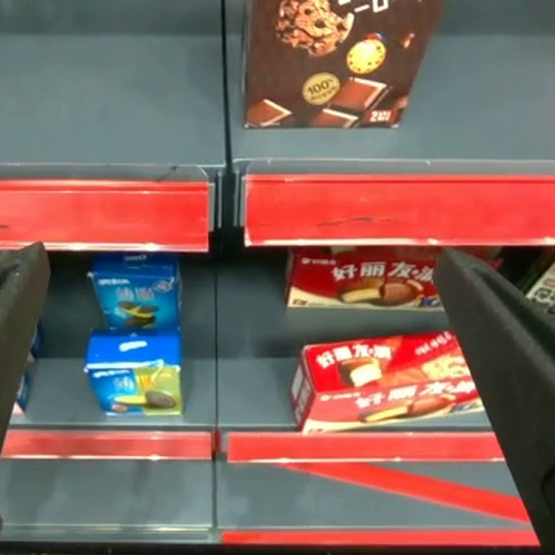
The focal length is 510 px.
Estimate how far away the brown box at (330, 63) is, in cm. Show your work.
Physical size: about 8.8 cm
Edge pixels: (247, 63), (418, 63)
Apparent size = 418 - 247 = 171 px
Distance = focal length * physical size / apparent size = 510 * 8.8 / 171 = 26.2 cm
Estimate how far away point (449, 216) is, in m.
0.28
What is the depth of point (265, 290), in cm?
72.4
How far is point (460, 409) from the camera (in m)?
0.59
